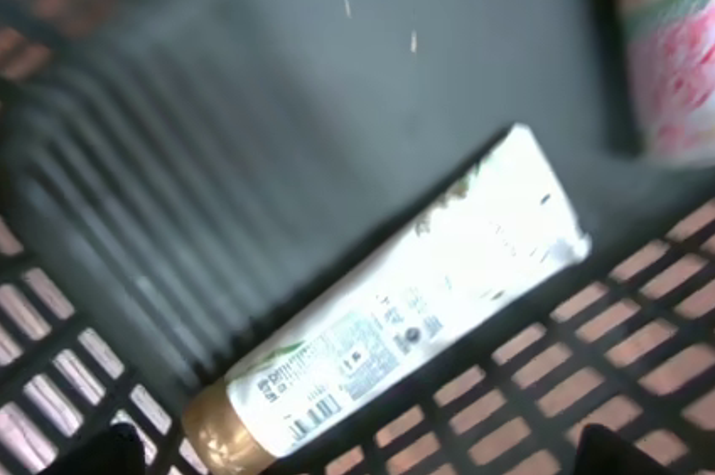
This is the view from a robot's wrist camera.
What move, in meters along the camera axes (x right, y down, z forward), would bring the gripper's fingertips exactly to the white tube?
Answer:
[0.019, -0.016, 0.151]
